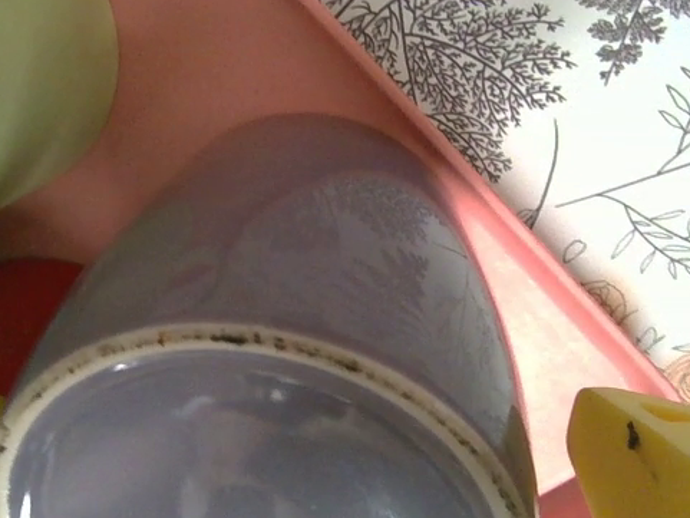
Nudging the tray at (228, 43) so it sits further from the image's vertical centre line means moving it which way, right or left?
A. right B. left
B. left
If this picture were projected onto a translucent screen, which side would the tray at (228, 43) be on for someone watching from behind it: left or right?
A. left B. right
B. right
